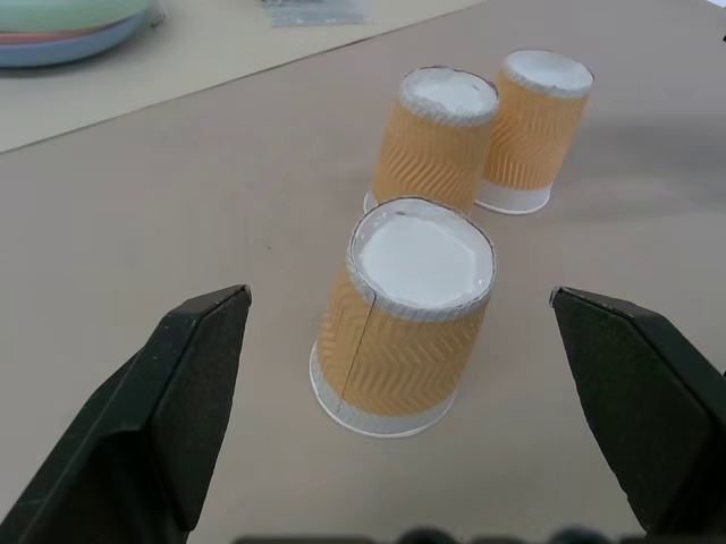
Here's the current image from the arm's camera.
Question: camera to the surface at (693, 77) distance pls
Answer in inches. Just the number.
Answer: 18.6

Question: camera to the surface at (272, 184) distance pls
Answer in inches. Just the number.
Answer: 11.5

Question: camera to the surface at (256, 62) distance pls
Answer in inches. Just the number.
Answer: 15.3

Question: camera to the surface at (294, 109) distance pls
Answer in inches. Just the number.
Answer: 13.8

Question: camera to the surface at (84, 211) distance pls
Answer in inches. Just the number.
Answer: 10.1

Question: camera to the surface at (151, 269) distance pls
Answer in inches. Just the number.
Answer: 9.3

